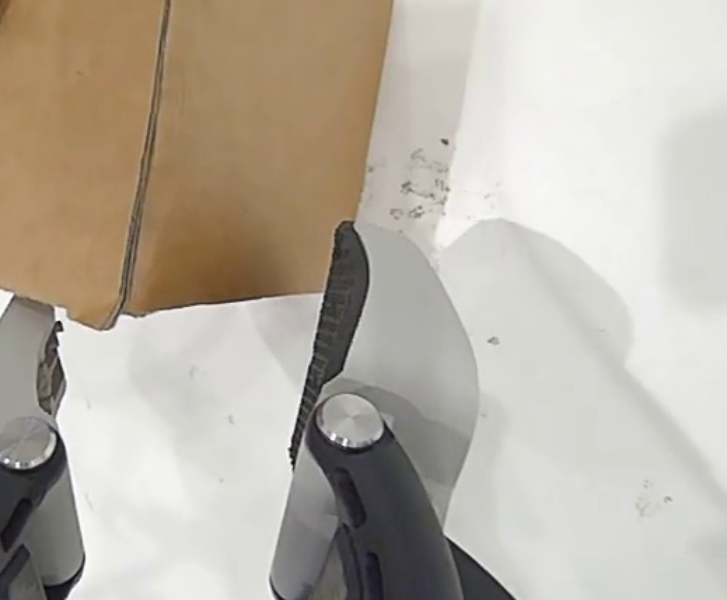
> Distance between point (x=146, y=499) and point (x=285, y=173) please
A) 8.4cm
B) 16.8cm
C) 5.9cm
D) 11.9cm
D
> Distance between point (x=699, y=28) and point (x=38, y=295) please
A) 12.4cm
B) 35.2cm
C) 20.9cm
A
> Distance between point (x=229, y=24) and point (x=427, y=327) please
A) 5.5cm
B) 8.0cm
A
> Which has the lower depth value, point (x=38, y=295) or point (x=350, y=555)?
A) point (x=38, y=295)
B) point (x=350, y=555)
B
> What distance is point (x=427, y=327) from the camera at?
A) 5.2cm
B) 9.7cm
B
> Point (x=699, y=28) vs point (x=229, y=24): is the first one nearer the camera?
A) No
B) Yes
A
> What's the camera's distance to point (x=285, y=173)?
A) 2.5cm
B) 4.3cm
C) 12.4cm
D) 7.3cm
C
